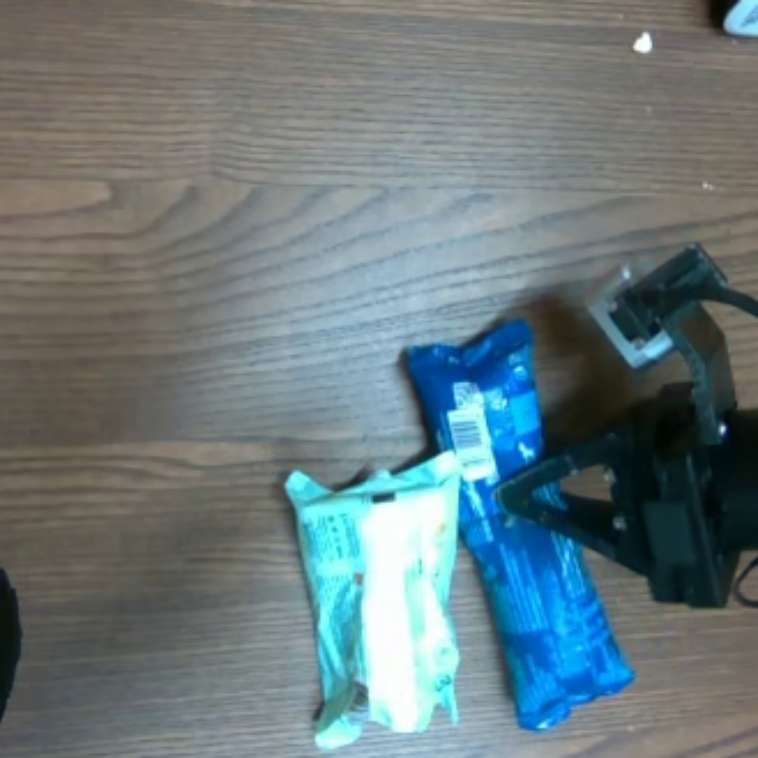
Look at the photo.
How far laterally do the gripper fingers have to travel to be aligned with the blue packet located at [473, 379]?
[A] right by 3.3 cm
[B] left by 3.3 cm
[A]
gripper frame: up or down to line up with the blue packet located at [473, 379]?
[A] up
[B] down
[B]
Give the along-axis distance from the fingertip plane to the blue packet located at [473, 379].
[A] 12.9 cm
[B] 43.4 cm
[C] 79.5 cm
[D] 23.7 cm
[D]
